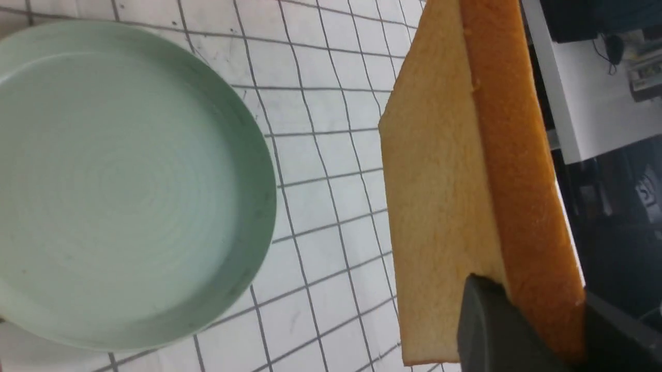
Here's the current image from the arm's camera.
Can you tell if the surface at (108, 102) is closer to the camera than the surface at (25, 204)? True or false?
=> False.
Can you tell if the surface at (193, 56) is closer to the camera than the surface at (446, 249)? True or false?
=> False.
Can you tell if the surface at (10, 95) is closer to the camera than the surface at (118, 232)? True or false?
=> True.
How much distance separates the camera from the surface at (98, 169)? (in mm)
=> It's about 262 millimeters away.
